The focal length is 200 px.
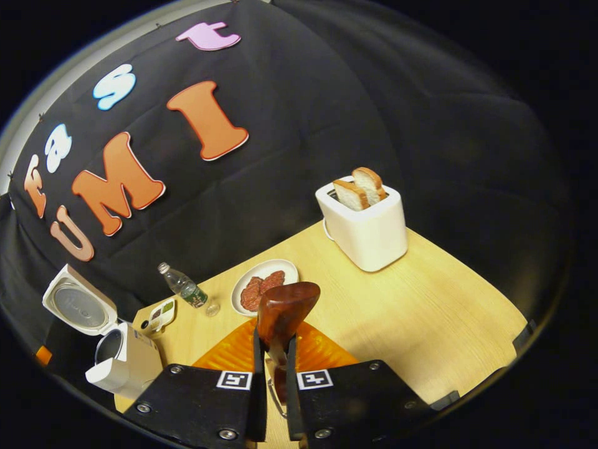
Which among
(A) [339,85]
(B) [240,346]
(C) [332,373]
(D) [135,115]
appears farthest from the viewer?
(A) [339,85]

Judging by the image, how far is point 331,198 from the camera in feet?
1.369

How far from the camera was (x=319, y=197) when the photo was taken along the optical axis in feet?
1.521

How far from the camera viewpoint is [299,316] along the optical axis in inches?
3.69

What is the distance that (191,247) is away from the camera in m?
0.627

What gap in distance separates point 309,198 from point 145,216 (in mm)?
575

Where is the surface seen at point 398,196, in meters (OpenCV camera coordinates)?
(0.177, -0.056, 0.318)

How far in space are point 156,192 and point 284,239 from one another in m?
0.485

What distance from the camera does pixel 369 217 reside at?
12.44 inches

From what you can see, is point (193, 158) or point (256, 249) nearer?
point (193, 158)

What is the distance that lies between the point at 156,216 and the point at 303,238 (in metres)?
0.508

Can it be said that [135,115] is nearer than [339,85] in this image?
Yes

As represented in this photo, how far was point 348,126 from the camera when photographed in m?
0.590

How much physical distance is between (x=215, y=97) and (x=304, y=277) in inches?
25.04

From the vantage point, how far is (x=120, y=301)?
0.601 m

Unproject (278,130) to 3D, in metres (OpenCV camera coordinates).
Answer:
(-0.053, -0.328, 0.545)

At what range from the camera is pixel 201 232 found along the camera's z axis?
0.615 m

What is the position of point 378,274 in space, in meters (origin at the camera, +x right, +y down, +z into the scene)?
(0.170, 0.117, 0.386)

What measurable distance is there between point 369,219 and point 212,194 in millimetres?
472

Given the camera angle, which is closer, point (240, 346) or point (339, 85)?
point (240, 346)

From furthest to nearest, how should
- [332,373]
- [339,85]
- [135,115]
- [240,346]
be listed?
[339,85], [135,115], [240,346], [332,373]

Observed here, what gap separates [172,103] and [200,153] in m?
0.225

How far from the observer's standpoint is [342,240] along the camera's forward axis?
448mm
